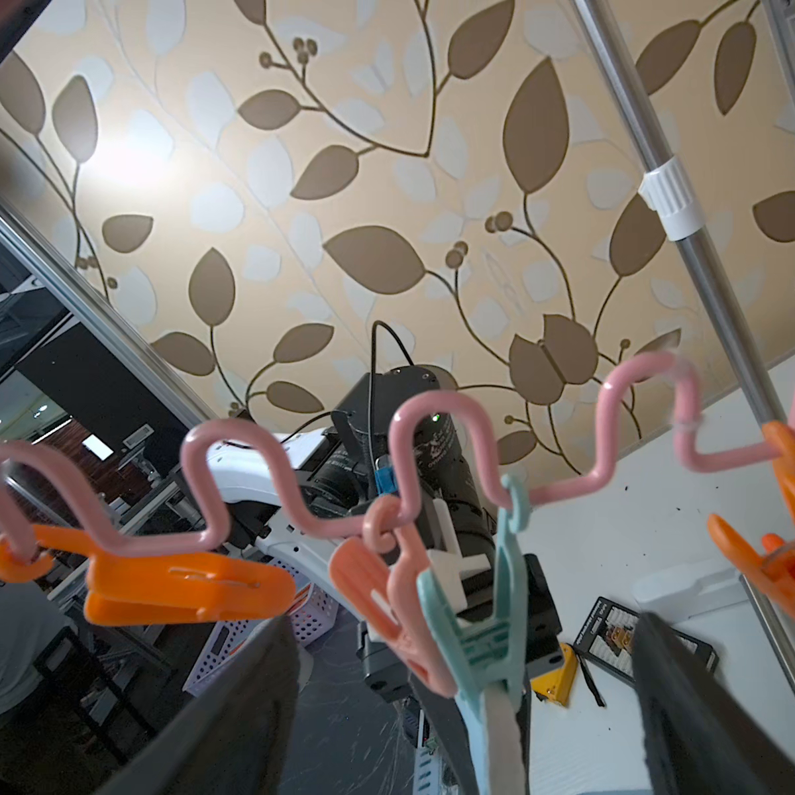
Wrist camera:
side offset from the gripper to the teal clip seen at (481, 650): right: 5 mm
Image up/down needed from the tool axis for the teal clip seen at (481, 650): down
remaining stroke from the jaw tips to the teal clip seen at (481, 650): 12 mm
